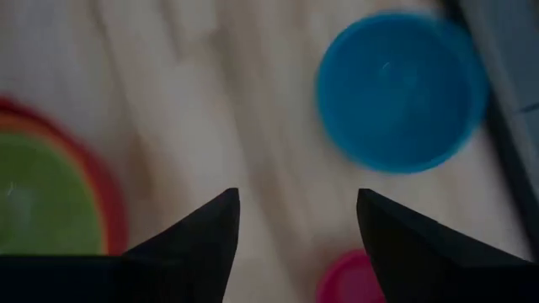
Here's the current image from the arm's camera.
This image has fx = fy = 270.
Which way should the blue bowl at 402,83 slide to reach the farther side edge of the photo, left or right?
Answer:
left
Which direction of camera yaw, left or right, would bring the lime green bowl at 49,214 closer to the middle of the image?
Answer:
left
